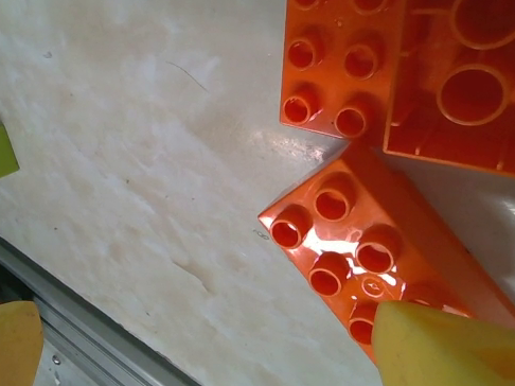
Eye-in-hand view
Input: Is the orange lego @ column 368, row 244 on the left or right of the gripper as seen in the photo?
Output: right
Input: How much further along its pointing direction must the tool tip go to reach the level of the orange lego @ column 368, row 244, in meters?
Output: 0.011
